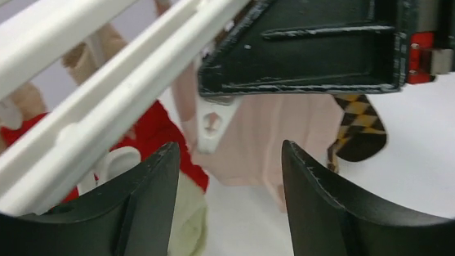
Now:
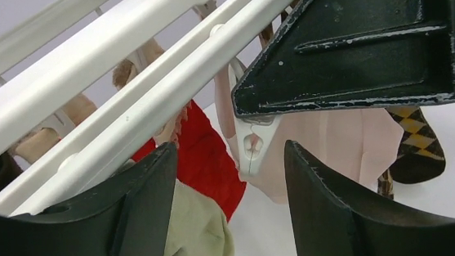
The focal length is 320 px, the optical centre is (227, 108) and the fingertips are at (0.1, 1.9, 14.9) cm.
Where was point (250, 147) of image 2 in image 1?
[208, 126]
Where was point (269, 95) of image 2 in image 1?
[234, 76]
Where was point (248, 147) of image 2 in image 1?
[206, 126]
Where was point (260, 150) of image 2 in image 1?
[219, 129]
